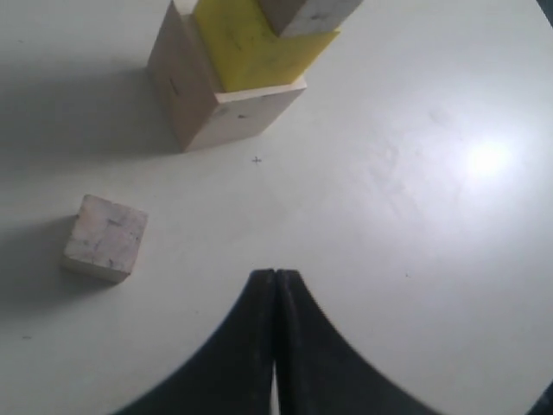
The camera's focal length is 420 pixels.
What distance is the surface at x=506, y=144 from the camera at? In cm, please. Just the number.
56.9
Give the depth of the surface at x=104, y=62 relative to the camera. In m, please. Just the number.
0.334
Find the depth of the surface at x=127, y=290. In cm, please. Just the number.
28.6
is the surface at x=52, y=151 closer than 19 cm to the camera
No
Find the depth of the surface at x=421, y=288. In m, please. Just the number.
0.410
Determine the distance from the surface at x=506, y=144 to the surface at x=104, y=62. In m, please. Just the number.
0.501
